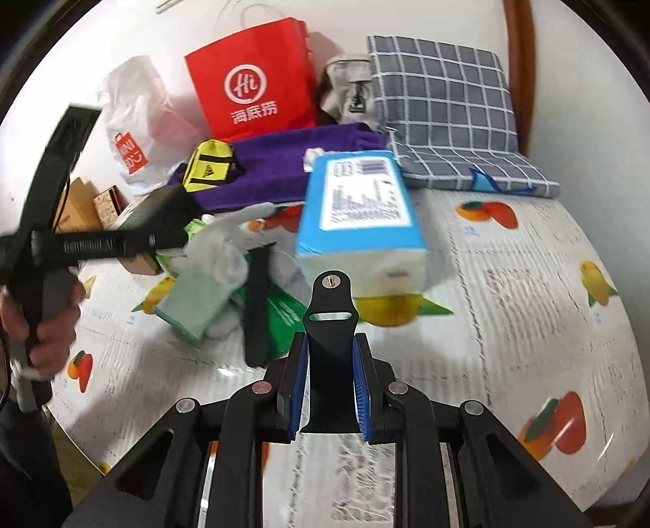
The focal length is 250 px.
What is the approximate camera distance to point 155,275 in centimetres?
26.8

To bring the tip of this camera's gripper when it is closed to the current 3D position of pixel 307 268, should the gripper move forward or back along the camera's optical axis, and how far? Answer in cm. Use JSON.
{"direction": "forward", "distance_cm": 4.6}

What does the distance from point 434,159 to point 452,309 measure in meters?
0.228

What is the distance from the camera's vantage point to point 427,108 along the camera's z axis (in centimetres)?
31.7

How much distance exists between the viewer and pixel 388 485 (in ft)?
0.354

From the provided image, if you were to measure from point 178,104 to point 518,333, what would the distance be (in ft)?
2.631

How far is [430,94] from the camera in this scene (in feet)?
0.993

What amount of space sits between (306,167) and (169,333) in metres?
0.289

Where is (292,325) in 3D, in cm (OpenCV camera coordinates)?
(-2.8, 3.7, 18.2)

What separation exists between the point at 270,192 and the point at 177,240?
0.528 feet

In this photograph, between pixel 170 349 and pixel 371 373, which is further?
pixel 170 349

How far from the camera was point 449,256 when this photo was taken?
0.217 meters

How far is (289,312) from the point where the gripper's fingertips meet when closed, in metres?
0.070

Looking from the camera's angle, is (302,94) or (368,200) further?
(302,94)

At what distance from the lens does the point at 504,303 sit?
0.174m

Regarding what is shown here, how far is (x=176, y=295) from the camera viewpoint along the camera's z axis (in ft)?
0.639

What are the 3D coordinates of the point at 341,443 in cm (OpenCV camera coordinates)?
(0.7, 10.4, 13.2)

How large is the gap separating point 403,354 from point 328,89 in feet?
1.628

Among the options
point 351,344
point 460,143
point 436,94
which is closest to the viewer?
point 351,344

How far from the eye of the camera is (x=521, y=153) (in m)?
0.443

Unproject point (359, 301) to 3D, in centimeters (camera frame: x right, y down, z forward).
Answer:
(2.4, 2.0, 20.0)

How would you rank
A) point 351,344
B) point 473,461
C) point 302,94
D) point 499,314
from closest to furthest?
point 473,461 < point 351,344 < point 499,314 < point 302,94

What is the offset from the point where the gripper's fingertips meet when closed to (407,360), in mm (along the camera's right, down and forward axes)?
(52, 22, 32)

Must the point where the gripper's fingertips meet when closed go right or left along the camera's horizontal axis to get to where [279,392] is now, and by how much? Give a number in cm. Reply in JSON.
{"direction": "left", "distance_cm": 1.7}

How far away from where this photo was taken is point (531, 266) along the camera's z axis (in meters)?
0.192

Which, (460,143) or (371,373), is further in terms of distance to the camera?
(460,143)

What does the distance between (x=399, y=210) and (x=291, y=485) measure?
0.204 m
